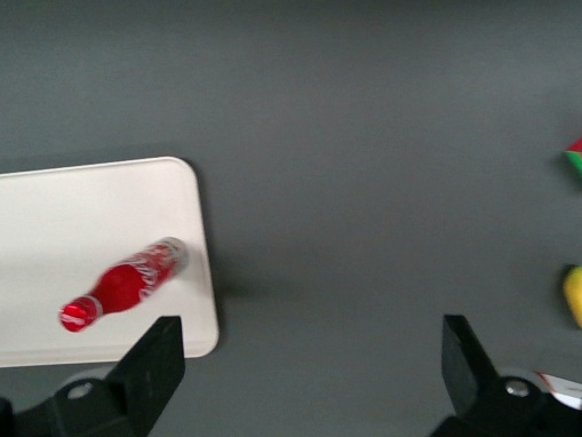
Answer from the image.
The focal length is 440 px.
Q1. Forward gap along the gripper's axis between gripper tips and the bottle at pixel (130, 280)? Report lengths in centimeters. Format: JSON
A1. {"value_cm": 26.9}

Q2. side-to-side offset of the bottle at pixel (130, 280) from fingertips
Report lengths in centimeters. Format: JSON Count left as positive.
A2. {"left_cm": 19.4}

